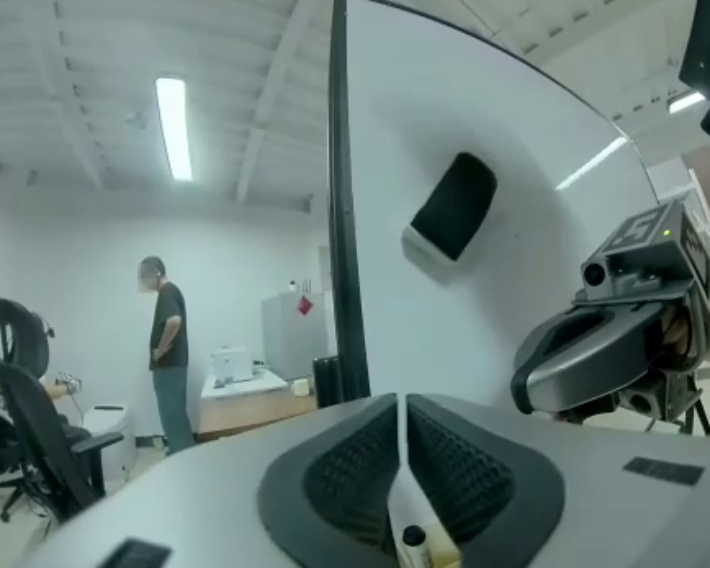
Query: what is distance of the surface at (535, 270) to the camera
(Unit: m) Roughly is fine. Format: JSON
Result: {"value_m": 0.24}
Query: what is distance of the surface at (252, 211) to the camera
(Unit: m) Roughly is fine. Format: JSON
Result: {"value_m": 3.00}
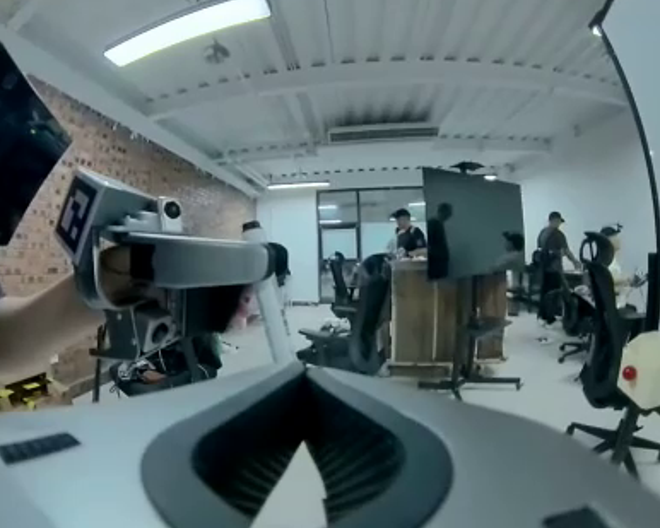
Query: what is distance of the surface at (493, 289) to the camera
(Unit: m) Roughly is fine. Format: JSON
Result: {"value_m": 2.07}
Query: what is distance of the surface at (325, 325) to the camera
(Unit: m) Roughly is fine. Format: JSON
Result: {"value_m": 2.16}
